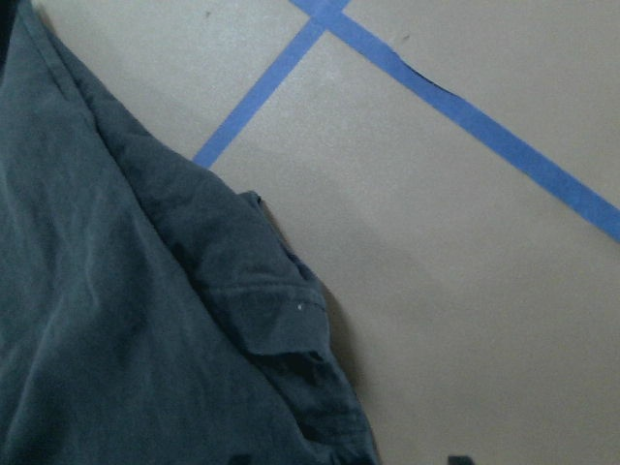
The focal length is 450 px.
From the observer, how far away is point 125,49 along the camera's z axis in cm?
23.5

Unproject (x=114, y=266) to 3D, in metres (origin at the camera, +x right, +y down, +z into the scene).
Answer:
(-0.080, 0.015, 0.182)

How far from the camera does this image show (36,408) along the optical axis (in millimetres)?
182

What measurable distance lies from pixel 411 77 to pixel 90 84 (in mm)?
156

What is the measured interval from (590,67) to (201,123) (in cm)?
16.6

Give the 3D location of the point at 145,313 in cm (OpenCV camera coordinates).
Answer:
(-6.6, 3.3, 18.0)

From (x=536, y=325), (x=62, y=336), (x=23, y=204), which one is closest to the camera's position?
(x=536, y=325)

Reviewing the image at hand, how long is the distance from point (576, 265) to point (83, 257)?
0.197 metres

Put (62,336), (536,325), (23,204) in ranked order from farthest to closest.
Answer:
1. (23,204)
2. (62,336)
3. (536,325)

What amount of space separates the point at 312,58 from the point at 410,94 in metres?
0.048

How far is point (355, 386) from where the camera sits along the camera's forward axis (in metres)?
0.177

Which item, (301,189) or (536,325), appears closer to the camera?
(536,325)

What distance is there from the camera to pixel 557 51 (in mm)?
175

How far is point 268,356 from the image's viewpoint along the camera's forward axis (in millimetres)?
165

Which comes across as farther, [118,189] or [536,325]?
[118,189]

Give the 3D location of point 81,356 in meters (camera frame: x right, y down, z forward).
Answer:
(-0.093, 0.050, 0.181)

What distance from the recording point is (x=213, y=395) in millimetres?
167

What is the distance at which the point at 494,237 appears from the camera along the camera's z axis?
0.171m

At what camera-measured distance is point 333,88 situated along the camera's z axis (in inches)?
7.81

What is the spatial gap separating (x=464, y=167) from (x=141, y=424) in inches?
6.39

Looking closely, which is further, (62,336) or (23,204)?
(23,204)

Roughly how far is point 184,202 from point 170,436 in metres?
0.090

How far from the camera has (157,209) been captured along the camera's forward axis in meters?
0.185
